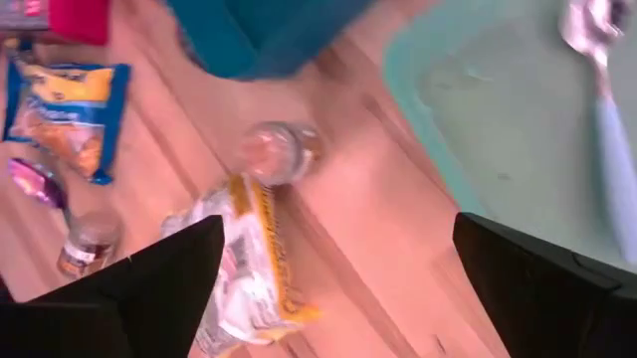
To get my fingers lined up with the spoon at x=593, y=21, which way and how far do I move sideways? right 13.3cm
Can you tell how far the jar at x=94, y=228 is from the camera? 30.2cm
After a 21cm push forward along its pointing axis, is the end effector still shy of the spoon at x=593, y=21? Answer yes or no. no
Relative to my gripper, is the jar at x=94, y=228 on the left or the right? left
Work out whether, in its camera frame, the gripper shifts up or down to point straight at the spoon at x=593, y=21. up
